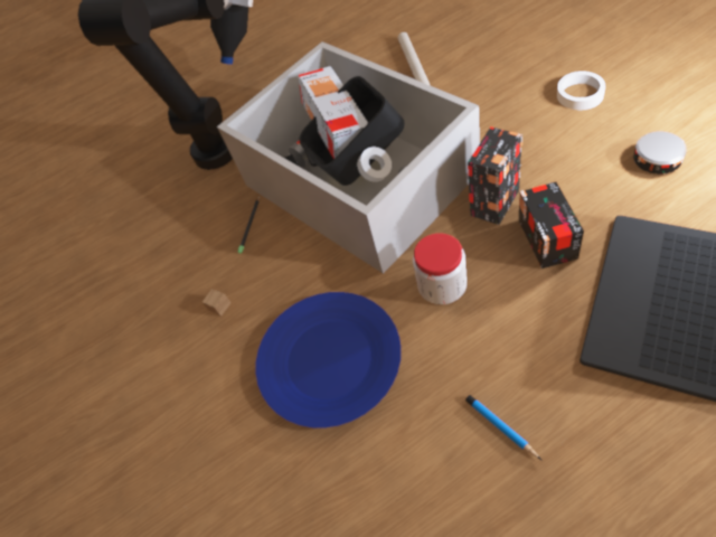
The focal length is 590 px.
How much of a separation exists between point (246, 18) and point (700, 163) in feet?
3.393

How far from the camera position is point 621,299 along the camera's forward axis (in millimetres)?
954

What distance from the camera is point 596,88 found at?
1250 mm

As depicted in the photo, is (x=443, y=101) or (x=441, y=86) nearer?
(x=443, y=101)

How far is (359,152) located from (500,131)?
0.839ft

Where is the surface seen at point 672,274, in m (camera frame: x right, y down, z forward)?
(0.514, 0.010, 0.961)

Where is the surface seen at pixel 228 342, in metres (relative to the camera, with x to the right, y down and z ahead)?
(-0.234, 0.135, 1.064)

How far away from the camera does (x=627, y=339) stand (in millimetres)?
914

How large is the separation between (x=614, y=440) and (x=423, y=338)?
325 millimetres

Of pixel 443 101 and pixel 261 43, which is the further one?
pixel 261 43

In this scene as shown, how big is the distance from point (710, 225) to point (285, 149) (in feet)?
2.759

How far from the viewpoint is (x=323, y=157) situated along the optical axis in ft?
3.950

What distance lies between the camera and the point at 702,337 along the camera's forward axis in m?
0.894

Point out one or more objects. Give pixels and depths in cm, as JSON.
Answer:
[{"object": "bin", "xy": [363, 140], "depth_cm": 107.9}, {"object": "marker", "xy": [500, 425], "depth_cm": 87.6}, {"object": "jar", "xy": [440, 269], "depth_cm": 94.5}]

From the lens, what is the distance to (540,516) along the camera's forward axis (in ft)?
2.650

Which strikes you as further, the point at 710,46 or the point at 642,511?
the point at 710,46

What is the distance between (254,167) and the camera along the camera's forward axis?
1.164 m

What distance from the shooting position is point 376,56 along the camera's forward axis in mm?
1459
